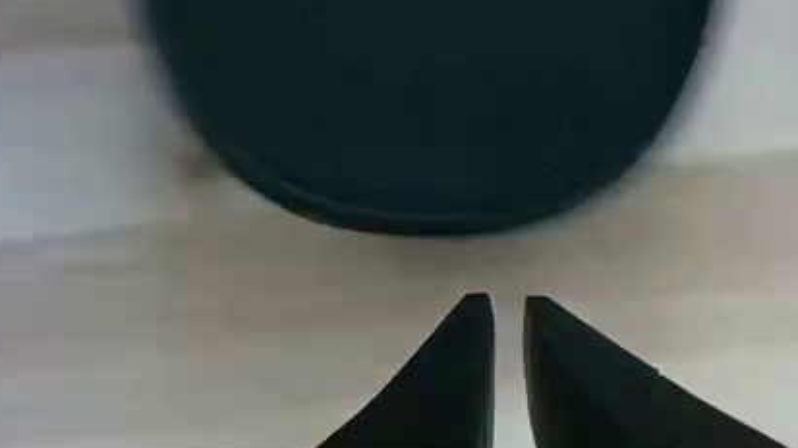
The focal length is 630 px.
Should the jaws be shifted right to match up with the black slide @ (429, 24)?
No
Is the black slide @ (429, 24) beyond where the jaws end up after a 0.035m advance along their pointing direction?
No
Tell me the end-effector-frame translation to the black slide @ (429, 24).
Left: 0.016m, then up: 0.048m, then forward: 0.021m
